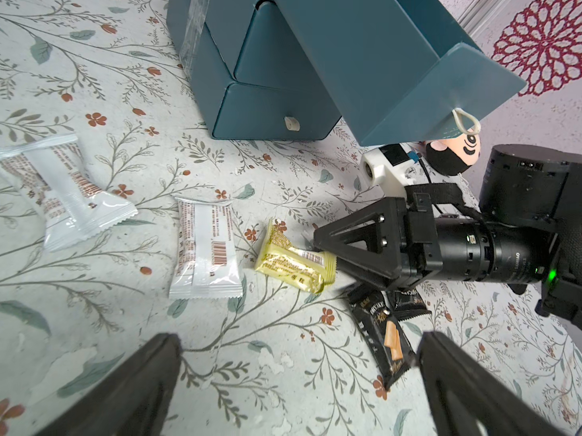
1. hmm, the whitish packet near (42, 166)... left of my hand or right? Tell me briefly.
Left, that's it.
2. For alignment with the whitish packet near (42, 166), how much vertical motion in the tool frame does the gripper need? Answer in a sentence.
Jog 0.022 m up.
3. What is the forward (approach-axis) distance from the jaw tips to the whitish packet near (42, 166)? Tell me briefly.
About 0.109 m.
